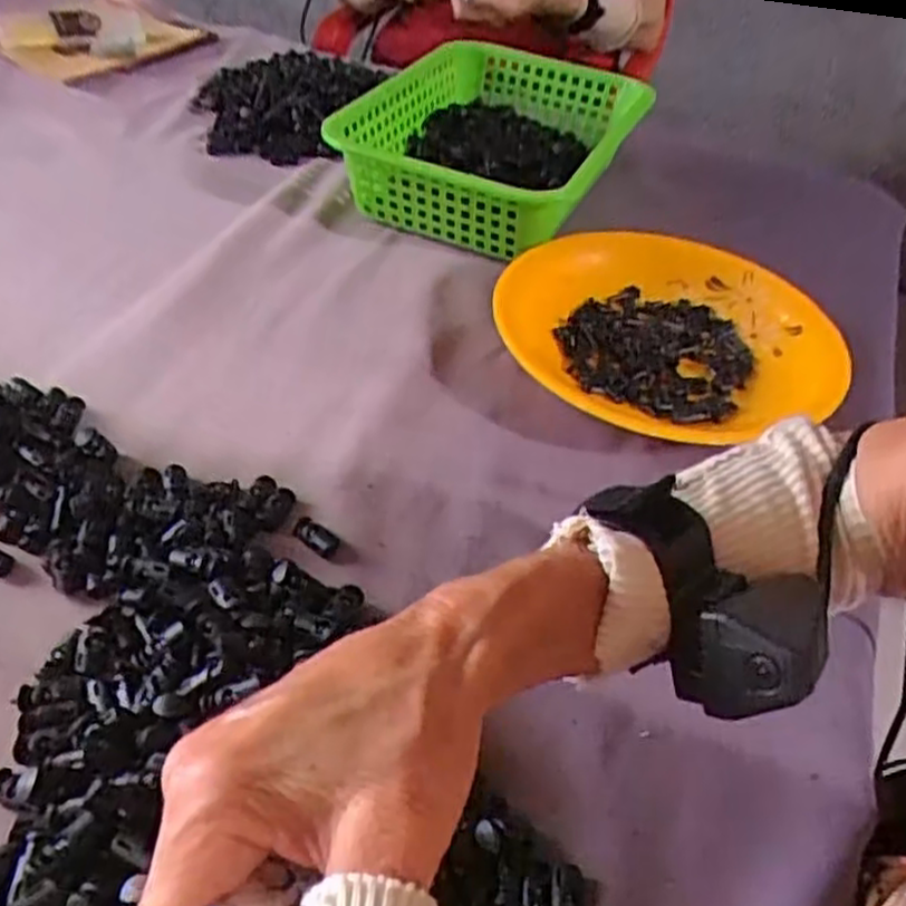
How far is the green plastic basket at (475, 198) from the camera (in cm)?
77.7
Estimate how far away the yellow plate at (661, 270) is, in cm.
60.2
